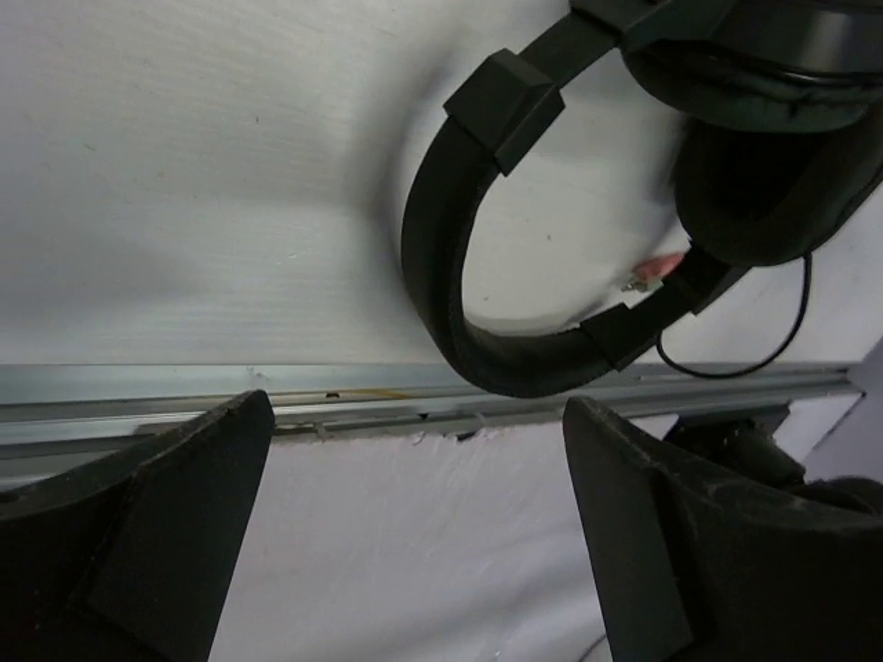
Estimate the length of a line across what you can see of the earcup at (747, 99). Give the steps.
True span ≈ 1.7 cm
Opposite edges: (741, 130), (754, 69)
Span in pixels = √((754 − 741)² + (130 − 69)²) = 62 px
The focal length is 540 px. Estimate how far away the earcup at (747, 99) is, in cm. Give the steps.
Distance from the camera = focal length × true span / span in pixels = 540 × 1.7 / 62 = 14.8 cm
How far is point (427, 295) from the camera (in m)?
0.175
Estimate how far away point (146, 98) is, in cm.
13.7
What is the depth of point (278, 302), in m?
0.192
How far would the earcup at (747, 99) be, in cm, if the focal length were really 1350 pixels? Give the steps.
Distance from the camera = focal length × true span / span in pixels = 1350 × 1.7 / 62 = 37.0 cm
